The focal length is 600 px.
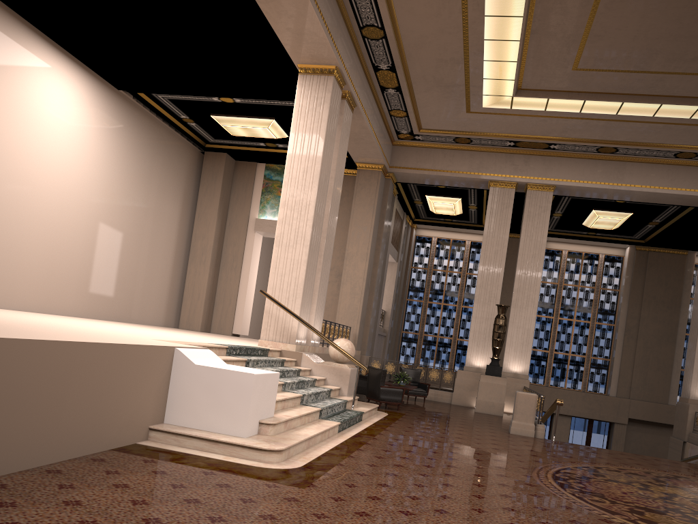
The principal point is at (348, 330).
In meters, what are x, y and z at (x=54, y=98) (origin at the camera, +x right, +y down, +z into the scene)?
(-5.94, -4.69, 12.13)

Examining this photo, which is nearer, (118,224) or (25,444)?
(25,444)

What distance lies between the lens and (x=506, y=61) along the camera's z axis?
1206 cm

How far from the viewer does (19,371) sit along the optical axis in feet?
13.9

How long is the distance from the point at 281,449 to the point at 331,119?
25.2 feet

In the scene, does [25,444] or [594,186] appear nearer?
[25,444]

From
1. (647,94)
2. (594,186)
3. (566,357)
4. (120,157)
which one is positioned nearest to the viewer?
(647,94)

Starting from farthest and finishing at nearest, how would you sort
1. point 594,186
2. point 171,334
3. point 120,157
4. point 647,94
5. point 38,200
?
1. point 594,186
2. point 120,157
3. point 647,94
4. point 38,200
5. point 171,334

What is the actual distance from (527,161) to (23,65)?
1226 cm

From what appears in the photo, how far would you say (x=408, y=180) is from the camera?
18029 millimetres

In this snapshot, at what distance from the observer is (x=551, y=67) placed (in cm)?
1230

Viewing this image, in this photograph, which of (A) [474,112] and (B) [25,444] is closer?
(B) [25,444]

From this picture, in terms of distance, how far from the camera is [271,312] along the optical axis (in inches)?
445

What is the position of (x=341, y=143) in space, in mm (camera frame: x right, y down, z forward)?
(-148, -3878, 12440)

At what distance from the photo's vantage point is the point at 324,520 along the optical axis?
4244 mm

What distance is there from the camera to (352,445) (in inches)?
297

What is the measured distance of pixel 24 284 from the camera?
12.0 metres

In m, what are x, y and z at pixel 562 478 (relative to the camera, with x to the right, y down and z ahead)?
(2.62, 1.81, 7.36)

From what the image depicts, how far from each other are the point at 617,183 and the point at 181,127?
11.9m

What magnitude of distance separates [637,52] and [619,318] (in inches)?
509

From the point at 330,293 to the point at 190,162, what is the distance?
5.67 metres

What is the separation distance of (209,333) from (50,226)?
20.5 feet

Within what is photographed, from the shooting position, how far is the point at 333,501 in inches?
188
